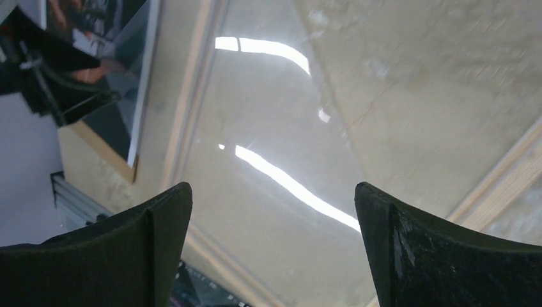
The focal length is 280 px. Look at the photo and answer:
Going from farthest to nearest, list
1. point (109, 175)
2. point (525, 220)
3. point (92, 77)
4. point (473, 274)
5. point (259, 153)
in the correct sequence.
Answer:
point (109, 175) > point (92, 77) > point (259, 153) > point (525, 220) > point (473, 274)

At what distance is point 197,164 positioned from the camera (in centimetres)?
38.6

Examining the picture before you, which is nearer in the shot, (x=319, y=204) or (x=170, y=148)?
(x=319, y=204)

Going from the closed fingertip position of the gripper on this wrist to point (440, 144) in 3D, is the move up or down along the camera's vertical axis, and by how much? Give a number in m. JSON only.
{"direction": "up", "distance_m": 0.026}

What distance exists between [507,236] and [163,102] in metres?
0.409

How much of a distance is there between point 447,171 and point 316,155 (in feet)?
0.390

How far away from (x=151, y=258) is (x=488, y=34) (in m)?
0.254

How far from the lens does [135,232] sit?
0.292 ft

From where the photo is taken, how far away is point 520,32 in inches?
7.43

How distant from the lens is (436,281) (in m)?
0.075

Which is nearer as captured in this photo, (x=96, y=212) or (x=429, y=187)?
(x=429, y=187)

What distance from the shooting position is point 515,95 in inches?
7.80

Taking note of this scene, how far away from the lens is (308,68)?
10.66 inches

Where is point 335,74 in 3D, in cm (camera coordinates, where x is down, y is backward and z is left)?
(-7.8, -25.9, -5.6)

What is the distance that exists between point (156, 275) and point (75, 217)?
2.254 ft

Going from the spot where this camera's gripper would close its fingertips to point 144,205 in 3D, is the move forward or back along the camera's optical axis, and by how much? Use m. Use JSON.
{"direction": "back", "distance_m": 0.043}

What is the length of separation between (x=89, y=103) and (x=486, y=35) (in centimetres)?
42.5

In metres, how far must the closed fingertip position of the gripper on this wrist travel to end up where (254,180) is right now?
0.196

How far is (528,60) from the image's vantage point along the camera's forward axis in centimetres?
19.0

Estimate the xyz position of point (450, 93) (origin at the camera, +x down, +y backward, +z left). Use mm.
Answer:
(-52, -217, -138)

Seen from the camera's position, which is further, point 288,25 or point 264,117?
point 264,117

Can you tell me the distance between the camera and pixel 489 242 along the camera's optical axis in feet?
0.224

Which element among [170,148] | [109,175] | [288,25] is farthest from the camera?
[109,175]

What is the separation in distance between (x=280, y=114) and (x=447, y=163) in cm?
16.3

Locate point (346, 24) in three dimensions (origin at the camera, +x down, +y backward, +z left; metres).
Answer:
(-0.118, -0.243, -0.062)

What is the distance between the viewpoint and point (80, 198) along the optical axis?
60.4 centimetres

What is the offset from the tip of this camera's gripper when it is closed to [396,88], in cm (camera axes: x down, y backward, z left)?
(-7.5, -8.7, -10.5)
